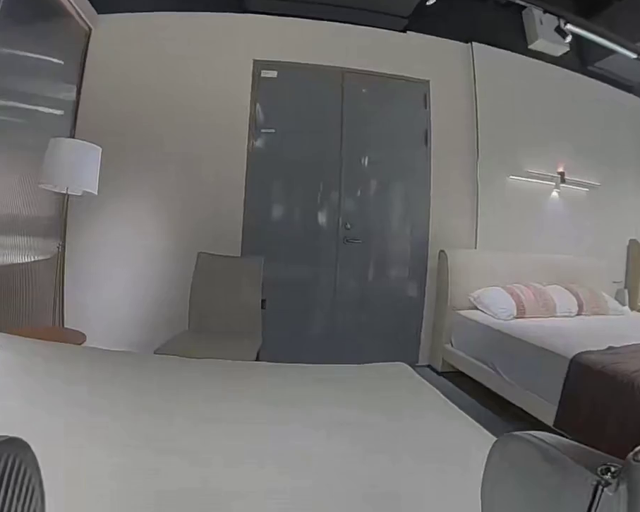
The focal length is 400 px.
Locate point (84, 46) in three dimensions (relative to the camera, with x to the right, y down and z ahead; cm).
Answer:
(-184.6, -168.8, 254.5)

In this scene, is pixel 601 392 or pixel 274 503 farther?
pixel 601 392

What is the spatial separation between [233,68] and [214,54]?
207 mm

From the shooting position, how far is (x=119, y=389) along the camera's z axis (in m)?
0.943

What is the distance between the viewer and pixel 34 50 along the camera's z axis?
6.171 feet

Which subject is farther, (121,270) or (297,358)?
(297,358)

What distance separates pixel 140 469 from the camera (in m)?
0.603

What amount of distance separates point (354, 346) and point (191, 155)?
1912mm

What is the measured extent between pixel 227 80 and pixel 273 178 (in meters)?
0.845

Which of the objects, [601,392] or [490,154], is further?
[490,154]

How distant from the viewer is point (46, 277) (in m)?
2.352

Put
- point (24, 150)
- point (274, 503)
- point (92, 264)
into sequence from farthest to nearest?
point (92, 264)
point (24, 150)
point (274, 503)

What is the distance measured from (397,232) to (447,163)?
72.7 cm

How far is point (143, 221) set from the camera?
8.896 feet

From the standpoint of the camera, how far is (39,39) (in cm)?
189.9

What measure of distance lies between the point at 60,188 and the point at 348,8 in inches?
98.09

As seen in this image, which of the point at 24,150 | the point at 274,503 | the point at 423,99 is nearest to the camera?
the point at 274,503

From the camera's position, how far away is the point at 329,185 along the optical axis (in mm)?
2992

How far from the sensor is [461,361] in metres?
2.704

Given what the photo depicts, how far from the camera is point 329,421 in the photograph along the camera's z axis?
3.009 ft

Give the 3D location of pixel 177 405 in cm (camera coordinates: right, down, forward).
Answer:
(-34.6, 37.7, 91.2)

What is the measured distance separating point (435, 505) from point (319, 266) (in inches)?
96.43

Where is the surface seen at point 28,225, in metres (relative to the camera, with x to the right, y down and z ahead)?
(-1.851, -0.185, 2.103)
